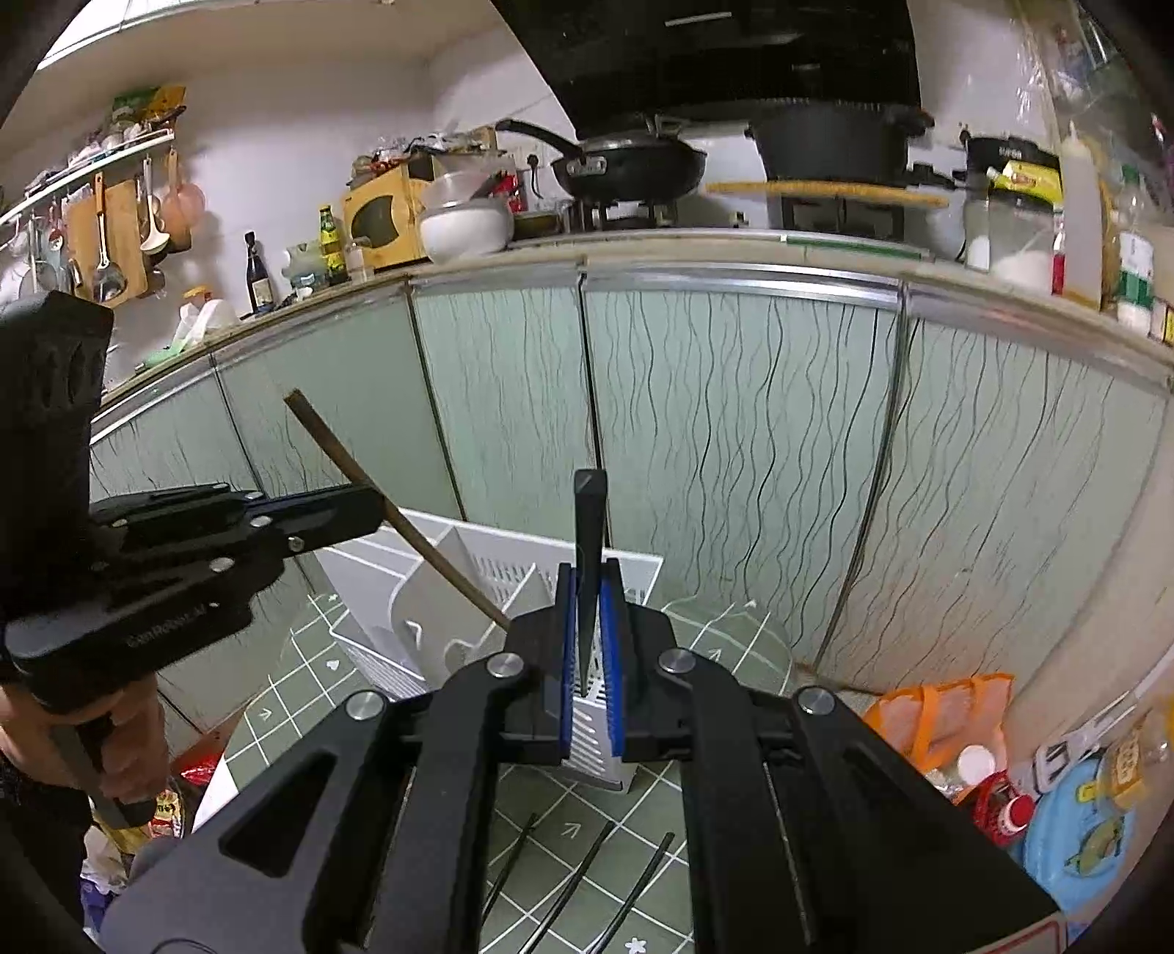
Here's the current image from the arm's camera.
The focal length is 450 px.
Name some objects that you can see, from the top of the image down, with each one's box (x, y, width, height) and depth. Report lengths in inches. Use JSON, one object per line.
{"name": "black cooking pot", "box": [747, 100, 186, 87], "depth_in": 20.2}
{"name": "black cooking pot", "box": [495, 119, 211, 86], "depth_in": 26.7}
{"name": "white bowl", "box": [419, 198, 95, 65], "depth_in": 28.3}
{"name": "dark glass bottle", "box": [320, 205, 30, 81], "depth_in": 42.9}
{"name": "dark glass bottle", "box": [245, 231, 30, 85], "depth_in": 38.2}
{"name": "white plastic utensil rack", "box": [316, 510, 347, 279], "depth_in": 9.3}

